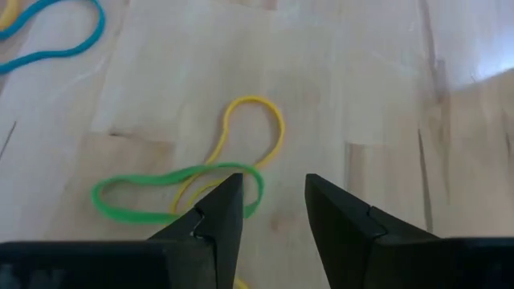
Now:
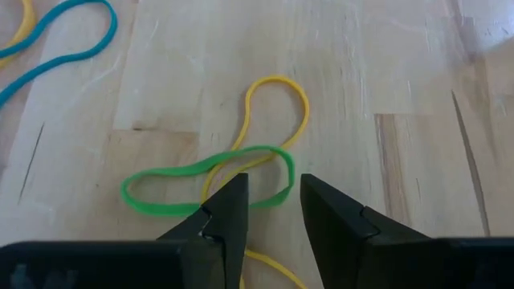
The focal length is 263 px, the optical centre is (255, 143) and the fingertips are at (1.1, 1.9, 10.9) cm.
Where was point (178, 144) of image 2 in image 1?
[154, 153]
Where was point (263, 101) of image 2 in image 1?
[241, 120]
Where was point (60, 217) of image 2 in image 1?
[26, 216]
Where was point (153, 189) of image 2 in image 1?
[125, 196]
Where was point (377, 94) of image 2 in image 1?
[349, 123]
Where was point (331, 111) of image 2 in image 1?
[304, 136]
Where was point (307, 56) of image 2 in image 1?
[288, 80]
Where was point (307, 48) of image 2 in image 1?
[289, 72]
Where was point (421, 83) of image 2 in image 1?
[391, 118]
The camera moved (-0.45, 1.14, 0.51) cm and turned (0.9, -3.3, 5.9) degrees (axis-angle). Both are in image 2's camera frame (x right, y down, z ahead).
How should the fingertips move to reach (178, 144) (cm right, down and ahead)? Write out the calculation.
In image 1: (154, 153)
Lens distortion: small
Without the rotation = (154, 153) rotated by (-0.9, 3.3, -5.9) degrees = (173, 166)
Disparity in y = 166 - 144 = 22 px
Pixels from centre = 166 - 143 = 23 px
Depth = (focal length × move down - pixels from centre × move ahead) / disparity = (263 × 1.14 - 23 × 0.51) / 22 = (299.82 - 11.73) / 22 = 288.09 / 22 = 13.1 cm
Right of the camera = (x - centre x) × depth / focal length = (178 - 255) × 13.1 / 263 = -3.8 cm
Down from the camera = (y - centre y) × depth / focal length = (144 - 143) × 13.1 / 263 = 0.0 cm
Offset = (right, down, depth) - fingertips = (-3.8, 0.0, 13.1) - (1.1, 1.9, 10.9) = (-4.9, -1.9, 2.2) cm
Is that point where the fingertips would close? no
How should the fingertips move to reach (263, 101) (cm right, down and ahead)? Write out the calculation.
In image 1: (241, 120)
Lens distortion: small
Without the rotation = (241, 120) rotated by (-0.9, 3.3, -5.9) degrees = (254, 125)
Disparity in y = 125 - 101 = 24 px
Pixels from centre = 125 - 143 = -18 px
Depth = (focal length × move down - pixels from centre × move ahead) / disparity = (263 × 1.14 - (-18) × 0.51) / 24 = (299.82 - (-9.18)) / 24 = 309 / 24 = 12.9 cm
Right of the camera = (x - centre x) × depth / focal length = (263 - 255) × 12.9 / 263 = 0.4 cm
Down from the camera = (y - centre y) × depth / focal length = (101 - 143) × 12.9 / 263 = -2.1 cm
Offset = (right, down, depth) - fingertips = (0.4, -2.1, 12.9) - (1.1, 1.9, 10.9) = (-0.7, -4.0, 2.0) cm
Is that point where the fingertips would close? no
